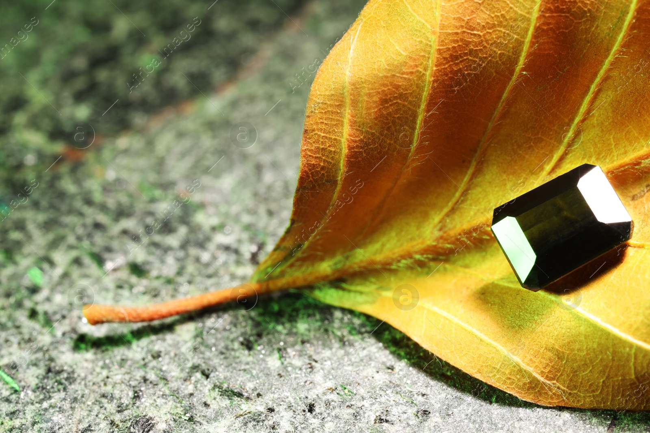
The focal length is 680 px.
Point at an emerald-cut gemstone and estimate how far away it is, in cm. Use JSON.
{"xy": [560, 226], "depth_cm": 3.9}
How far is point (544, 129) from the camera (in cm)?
4.2
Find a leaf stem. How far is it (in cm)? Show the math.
Position in the image: (170, 306)
Opposite edges: (87, 319), (270, 289)
Size in the image = √((270 - 87)² + (319 - 289)²) = 185 px
Actual size ≈ 1.3 cm
Distance from the camera = focal length · actual size / size in the image = 680 · 1.3 / 185 = 4.8 cm
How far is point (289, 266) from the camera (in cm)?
4.8
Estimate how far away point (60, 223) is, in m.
0.06
